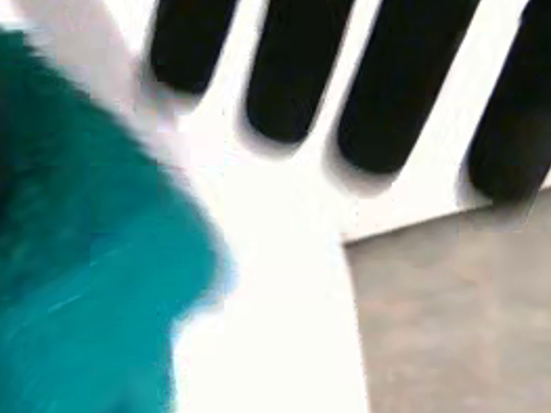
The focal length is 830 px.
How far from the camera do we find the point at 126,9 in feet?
1.413

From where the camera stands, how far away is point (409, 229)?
90.7 cm

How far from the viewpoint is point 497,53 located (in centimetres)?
75.8

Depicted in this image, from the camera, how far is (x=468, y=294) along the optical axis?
825 millimetres

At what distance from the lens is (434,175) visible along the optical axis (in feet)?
2.790

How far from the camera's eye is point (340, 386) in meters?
0.663

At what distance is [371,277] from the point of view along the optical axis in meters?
0.882

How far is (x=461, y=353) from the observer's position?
781mm

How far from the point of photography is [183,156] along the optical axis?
1.420ft
